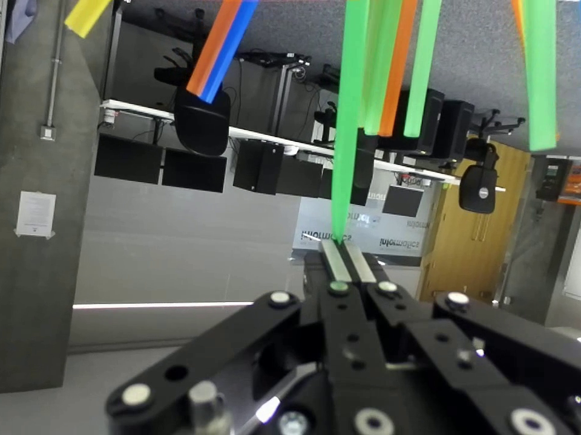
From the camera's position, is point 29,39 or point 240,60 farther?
point 240,60

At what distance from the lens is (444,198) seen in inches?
214.92

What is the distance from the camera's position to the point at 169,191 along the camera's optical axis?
3751 millimetres

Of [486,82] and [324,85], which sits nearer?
[486,82]

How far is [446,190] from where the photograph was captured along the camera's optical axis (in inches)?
214.36

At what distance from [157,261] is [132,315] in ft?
1.866

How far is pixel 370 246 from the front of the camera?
5.154 meters

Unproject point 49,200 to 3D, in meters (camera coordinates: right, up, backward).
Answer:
(-1.674, 0.119, -2.752)

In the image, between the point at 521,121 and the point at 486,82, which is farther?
the point at 521,121

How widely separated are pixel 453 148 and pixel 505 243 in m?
2.806

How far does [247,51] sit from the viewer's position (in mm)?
3525

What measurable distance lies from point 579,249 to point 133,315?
19.453 feet

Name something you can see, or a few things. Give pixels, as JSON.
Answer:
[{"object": "green straw", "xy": [348, 127]}]

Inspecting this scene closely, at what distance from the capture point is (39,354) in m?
2.972

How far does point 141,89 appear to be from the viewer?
11.297 ft

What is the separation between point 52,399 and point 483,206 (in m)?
4.398

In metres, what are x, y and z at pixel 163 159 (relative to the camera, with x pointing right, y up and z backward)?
(-1.070, 0.485, -3.399)

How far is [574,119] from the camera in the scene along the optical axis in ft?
13.264
